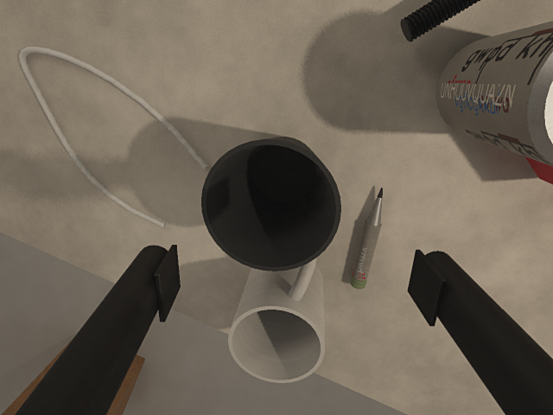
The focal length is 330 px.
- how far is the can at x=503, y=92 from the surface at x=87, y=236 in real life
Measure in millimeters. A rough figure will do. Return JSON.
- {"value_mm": 348}
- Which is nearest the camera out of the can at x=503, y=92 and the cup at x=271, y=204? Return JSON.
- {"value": "can"}
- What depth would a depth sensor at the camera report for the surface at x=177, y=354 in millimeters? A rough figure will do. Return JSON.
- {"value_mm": 1347}
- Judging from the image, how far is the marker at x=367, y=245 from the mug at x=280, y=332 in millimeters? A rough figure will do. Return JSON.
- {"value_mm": 112}
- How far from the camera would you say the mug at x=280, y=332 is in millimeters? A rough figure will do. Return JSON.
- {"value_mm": 301}
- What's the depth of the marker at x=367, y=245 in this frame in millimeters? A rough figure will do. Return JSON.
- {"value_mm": 280}
